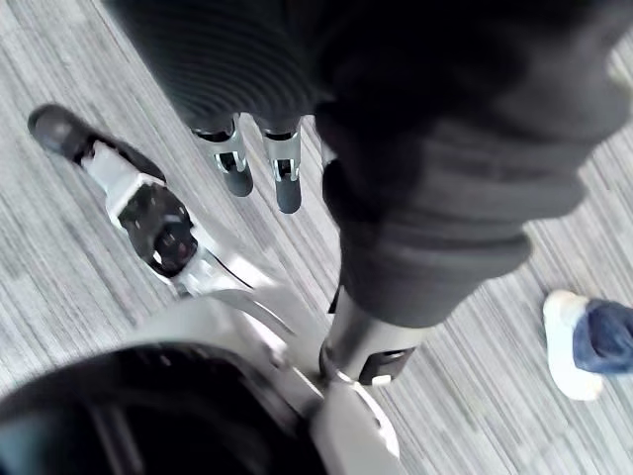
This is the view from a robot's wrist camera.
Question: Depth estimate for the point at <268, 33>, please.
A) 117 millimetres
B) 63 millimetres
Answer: B

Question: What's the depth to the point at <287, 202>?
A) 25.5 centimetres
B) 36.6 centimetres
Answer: A

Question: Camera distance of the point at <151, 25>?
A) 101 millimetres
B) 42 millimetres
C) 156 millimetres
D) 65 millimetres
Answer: D

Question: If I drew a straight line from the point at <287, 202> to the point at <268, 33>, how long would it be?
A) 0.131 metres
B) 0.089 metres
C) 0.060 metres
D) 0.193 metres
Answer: D

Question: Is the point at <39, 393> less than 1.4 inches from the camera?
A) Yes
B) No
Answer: B

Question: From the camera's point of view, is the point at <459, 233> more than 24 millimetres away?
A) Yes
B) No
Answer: A

